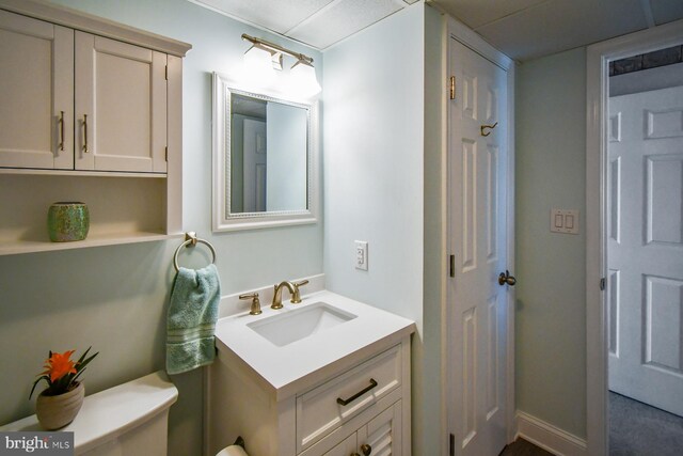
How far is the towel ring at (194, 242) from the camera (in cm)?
133.1
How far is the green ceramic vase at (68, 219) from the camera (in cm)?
99.2
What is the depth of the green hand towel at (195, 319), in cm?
125.0
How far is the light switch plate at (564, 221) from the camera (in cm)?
180.6
